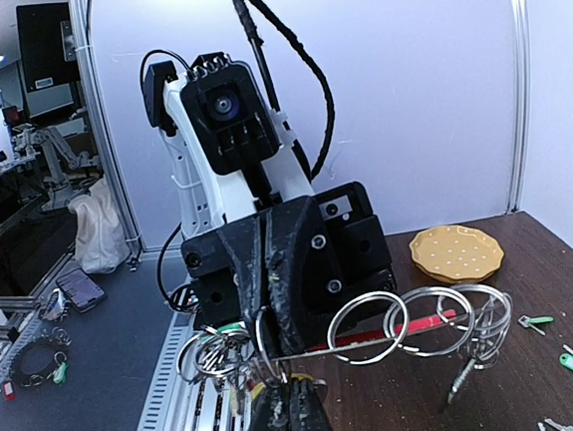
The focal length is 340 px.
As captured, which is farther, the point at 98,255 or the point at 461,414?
the point at 98,255

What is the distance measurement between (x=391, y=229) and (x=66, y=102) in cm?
612.9

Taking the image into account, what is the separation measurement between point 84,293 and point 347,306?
2.313 feet

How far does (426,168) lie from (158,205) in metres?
0.647

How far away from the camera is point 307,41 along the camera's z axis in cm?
63.6

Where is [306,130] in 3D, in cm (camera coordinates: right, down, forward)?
(4.3, -18.4, 71.7)

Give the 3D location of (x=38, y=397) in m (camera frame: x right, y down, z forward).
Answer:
(-0.415, 0.307, 0.404)

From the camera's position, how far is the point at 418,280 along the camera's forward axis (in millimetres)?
592

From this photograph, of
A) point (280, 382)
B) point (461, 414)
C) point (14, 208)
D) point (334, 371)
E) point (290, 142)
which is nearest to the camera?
point (280, 382)

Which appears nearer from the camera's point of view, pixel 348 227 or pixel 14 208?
pixel 348 227

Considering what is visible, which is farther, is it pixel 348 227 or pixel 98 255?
pixel 98 255

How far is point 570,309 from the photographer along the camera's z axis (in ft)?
1.405

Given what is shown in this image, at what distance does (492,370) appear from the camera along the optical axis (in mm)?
381

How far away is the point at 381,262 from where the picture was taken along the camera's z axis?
0.166 meters

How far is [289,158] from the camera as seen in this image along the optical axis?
0.177 metres

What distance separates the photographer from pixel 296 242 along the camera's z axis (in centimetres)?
12.1

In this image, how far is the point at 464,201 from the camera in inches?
31.49

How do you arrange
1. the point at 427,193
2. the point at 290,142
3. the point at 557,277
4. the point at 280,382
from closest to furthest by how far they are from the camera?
the point at 280,382 < the point at 290,142 < the point at 557,277 < the point at 427,193

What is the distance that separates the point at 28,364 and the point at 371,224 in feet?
2.207

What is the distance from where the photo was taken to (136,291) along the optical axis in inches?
26.24

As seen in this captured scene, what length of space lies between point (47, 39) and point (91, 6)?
16.4 centimetres

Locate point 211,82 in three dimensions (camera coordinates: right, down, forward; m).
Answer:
(-0.034, -0.060, 0.143)

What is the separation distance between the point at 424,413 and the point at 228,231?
374 mm
